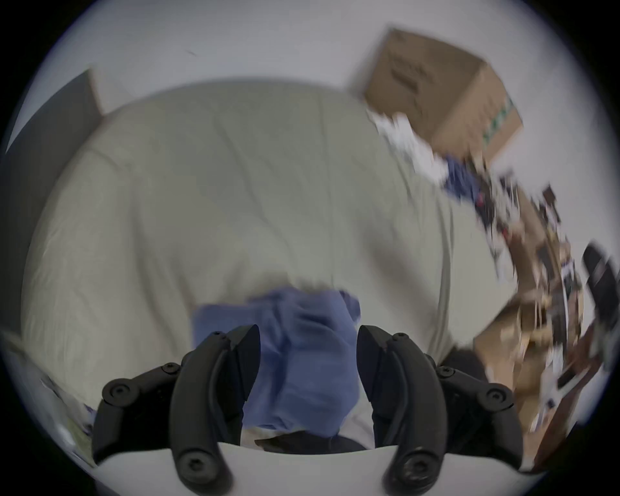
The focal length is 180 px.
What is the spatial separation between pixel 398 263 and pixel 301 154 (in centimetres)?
31.2

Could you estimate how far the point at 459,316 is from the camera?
1.014 feet

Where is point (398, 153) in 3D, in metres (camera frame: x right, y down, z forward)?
(0.306, -0.331, 0.532)

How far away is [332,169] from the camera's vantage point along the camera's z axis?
384mm

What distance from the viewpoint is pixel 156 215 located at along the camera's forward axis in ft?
0.777

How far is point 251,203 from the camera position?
292 millimetres

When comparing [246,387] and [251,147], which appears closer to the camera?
[246,387]

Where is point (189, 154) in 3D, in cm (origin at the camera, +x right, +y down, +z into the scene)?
(-26.4, -20.6, 30.8)

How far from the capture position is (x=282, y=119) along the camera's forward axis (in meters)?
0.443

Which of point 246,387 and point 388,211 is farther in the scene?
point 388,211

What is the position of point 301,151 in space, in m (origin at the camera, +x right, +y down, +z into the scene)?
(-0.020, -0.227, 0.387)

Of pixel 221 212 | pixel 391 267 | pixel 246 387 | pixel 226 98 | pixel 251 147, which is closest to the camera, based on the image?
pixel 246 387

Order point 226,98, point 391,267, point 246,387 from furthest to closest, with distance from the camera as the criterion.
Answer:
point 226,98 → point 391,267 → point 246,387

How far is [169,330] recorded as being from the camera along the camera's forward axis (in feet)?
0.583

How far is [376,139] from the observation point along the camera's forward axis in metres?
0.532

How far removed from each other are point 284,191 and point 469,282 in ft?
1.692

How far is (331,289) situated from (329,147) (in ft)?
1.180

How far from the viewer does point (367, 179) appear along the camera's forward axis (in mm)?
403

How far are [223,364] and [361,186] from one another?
40.3cm

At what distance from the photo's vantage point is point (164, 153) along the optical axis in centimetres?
29.6

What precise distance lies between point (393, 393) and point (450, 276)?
41.8 centimetres

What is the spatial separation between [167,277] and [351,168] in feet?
1.415

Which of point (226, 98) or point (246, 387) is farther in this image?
point (226, 98)
